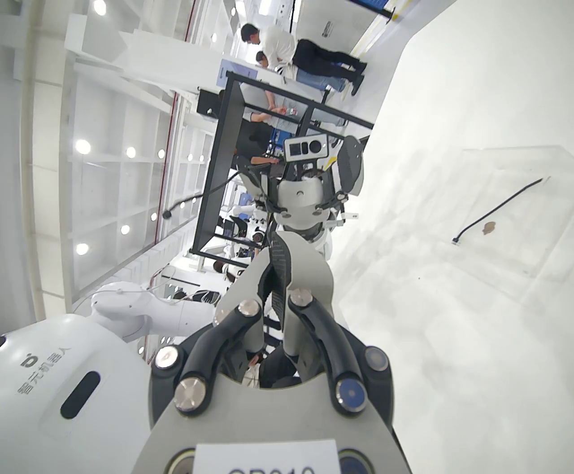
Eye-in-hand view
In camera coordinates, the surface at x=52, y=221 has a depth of 2.460 m.
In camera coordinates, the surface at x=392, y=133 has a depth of 0.431 m.
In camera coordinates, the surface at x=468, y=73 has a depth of 0.273 m.
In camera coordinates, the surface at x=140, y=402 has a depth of 0.295 m.
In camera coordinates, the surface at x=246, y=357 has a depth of 0.078 m.
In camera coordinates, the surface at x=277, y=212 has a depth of 0.271 m.
